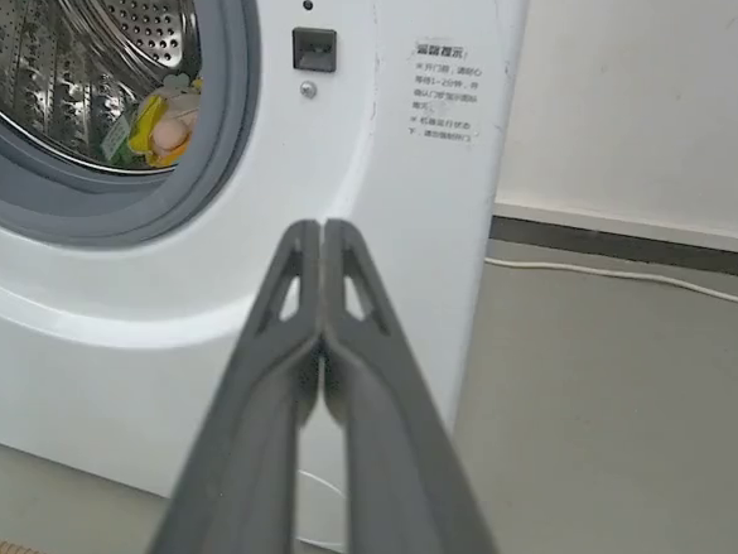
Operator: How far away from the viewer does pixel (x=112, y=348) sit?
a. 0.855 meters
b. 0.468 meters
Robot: b
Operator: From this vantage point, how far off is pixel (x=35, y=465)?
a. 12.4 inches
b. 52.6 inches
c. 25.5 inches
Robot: c
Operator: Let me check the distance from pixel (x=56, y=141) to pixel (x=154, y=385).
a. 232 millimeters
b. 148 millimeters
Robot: a
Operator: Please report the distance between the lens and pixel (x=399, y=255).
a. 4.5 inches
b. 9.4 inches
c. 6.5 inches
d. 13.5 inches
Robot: d
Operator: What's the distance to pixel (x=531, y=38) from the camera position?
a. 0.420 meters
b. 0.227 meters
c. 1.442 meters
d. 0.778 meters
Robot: d
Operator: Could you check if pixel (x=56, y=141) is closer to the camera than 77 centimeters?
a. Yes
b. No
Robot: a
